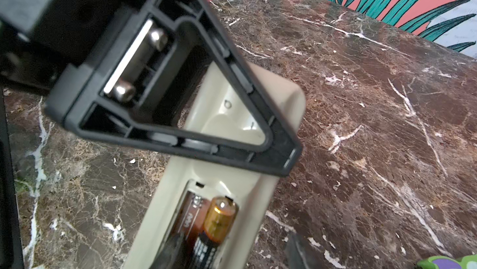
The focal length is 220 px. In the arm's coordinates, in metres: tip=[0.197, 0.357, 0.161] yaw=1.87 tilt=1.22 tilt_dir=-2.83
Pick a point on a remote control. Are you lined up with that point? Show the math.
Remote control: at (230, 119)
Where the gripper would land, going straight down: (233, 245)
Gap right in the image ≈ 0.001 m
Gap up in the image ≈ 0.036 m
Image right, in the arm's axes = (cos(yaw), sin(yaw)) = (cos(1.87), sin(1.87)) = (-0.295, 0.956)
Image up, in the arm's axes = (-sin(yaw), cos(yaw)) = (-0.956, -0.295)
Move = gap right × image right + gap up × image up = 0.001 × (-0.295, 0.956) + 0.036 × (-0.956, -0.295) = (-0.035, -0.010) m
Goal = tip + move = (0.197, 0.357) + (-0.035, -0.010) = (0.162, 0.347) m
Distance to move = √((-0.035)² + (-0.010)²) = 0.036 m
Lined up (within 0.02 m)? 0.036 ≥ 0.02, so no
